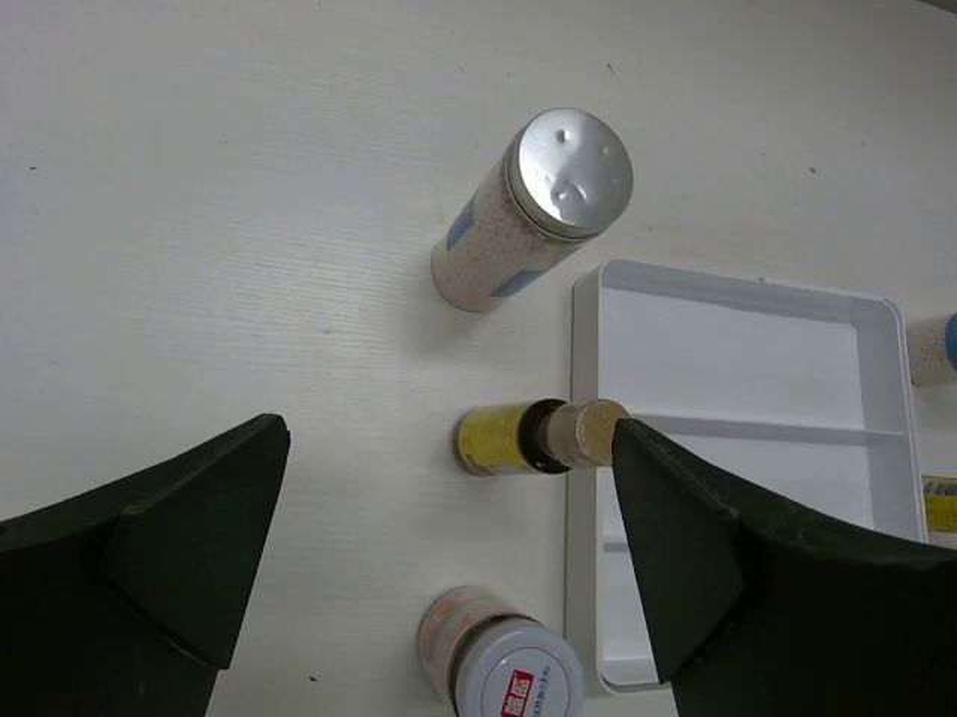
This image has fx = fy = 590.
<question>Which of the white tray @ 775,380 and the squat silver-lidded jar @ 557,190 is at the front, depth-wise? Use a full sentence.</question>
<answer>Depth-wise, of the white tray @ 775,380 and the squat silver-lidded jar @ 557,190, the nearer is the squat silver-lidded jar.</answer>
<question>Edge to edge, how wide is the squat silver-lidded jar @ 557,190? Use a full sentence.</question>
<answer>The breadth of the squat silver-lidded jar @ 557,190 is about 52 millimeters.</answer>
